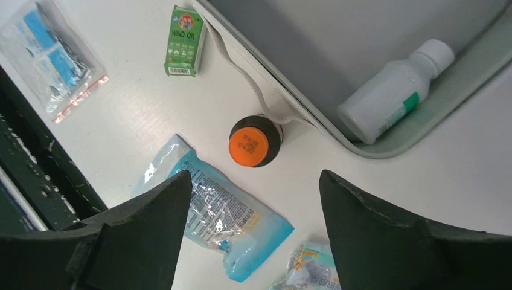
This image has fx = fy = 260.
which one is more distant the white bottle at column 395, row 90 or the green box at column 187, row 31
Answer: green box
